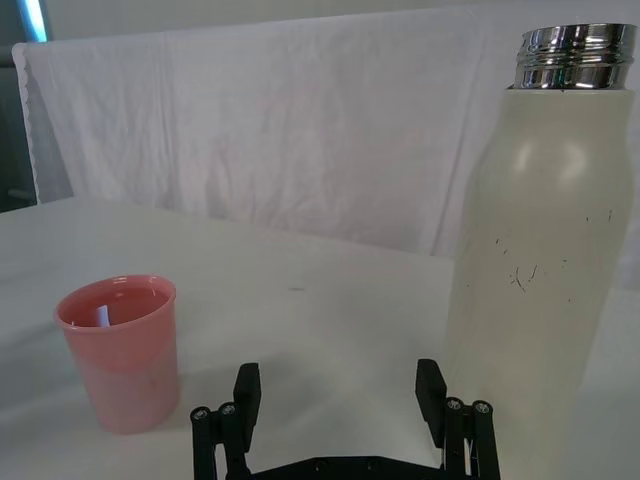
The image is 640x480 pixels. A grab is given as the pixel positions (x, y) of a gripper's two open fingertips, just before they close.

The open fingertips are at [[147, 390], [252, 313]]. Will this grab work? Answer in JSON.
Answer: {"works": false, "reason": "slips"}

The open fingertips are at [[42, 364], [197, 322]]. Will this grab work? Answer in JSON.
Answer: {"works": true}

